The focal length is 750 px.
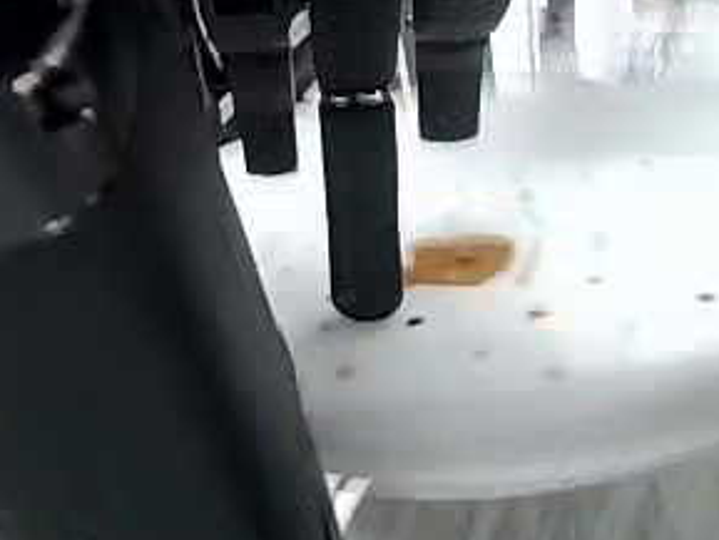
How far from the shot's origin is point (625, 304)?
0.123 m

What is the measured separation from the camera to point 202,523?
2.68 inches

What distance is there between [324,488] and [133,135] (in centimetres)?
4.6

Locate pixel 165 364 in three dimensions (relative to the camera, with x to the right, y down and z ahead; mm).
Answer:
(-15, 7, 59)

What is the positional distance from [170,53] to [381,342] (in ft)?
0.246

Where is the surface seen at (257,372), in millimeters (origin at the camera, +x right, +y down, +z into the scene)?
(-9, 9, 67)

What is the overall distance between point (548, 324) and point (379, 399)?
1.13 inches

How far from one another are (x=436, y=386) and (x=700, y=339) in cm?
3.8

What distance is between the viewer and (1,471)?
5.9 centimetres

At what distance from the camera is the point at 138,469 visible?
0.062 metres

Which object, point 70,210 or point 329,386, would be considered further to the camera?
point 329,386

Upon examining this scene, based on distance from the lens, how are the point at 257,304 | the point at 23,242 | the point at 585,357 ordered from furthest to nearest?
the point at 585,357, the point at 257,304, the point at 23,242

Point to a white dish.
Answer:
(658, 279)

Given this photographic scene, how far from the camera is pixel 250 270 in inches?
2.72

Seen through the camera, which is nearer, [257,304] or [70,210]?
[70,210]

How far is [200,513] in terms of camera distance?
0.067 m

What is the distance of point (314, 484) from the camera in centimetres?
7.9

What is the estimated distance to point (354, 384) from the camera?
0.120 m
